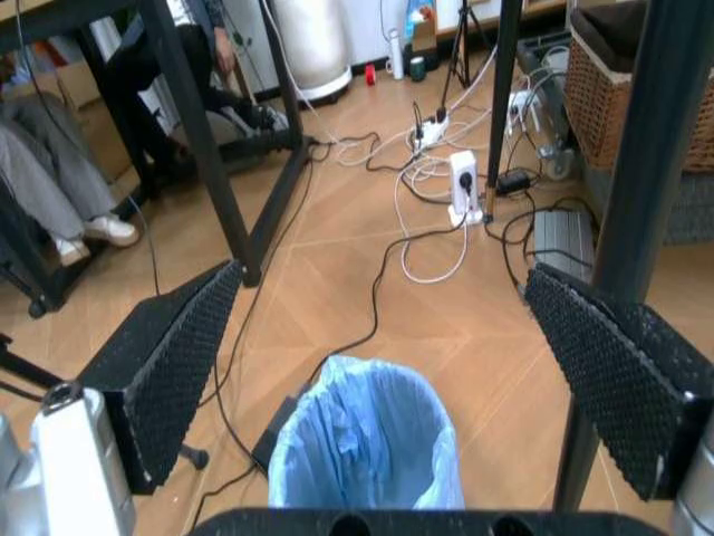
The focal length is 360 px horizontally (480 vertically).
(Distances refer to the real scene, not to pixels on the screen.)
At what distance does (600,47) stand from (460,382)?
0.696 metres

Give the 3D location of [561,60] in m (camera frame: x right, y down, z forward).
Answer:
(0.848, -0.641, 1.474)

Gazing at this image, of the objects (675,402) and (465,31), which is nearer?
(675,402)

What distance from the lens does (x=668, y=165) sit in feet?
0.935

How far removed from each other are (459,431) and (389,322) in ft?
0.958

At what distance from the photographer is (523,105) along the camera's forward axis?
1.486 metres

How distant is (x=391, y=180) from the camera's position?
142.6 cm

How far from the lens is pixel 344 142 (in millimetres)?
1783

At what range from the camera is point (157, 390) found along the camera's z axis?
8.3cm

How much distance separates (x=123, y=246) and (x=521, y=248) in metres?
1.630

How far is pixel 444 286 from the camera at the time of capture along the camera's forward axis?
0.979 meters

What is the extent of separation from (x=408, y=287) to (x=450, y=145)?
0.686 metres

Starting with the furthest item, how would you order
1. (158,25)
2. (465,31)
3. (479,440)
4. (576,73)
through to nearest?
1. (465,31)
2. (576,73)
3. (158,25)
4. (479,440)

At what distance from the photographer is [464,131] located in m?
1.545

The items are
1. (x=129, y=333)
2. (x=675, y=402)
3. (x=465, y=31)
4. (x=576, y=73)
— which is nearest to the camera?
(x=675, y=402)

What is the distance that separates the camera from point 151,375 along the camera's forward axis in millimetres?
79

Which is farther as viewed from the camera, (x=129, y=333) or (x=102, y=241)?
(x=102, y=241)

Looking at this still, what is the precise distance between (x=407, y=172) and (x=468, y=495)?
994 mm

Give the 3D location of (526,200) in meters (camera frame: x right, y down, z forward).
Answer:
(0.541, -0.164, 1.141)

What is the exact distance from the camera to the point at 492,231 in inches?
42.32

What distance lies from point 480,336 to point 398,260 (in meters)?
0.330

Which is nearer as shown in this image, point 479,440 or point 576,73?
point 479,440

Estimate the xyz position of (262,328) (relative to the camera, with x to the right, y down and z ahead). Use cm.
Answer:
(-26.7, 12.9, 104.4)
